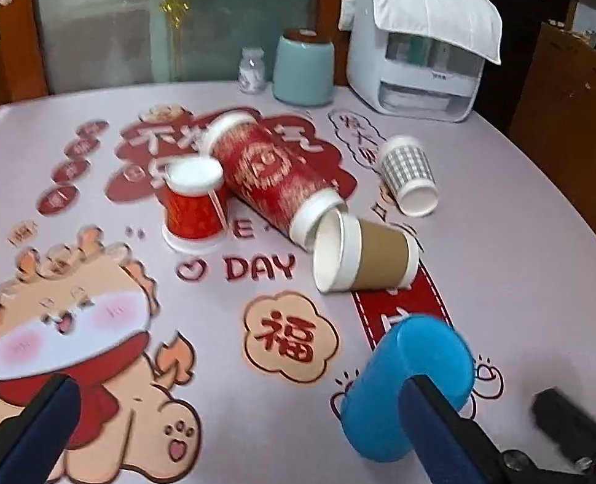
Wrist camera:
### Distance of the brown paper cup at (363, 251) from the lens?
31.9 centimeters

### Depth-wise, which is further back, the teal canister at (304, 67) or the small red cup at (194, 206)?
The teal canister

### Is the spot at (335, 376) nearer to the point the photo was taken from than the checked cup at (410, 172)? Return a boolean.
True

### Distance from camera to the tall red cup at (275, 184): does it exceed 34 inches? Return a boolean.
False

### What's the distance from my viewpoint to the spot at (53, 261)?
33.1 centimeters

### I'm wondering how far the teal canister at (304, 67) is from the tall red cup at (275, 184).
36.1 centimeters

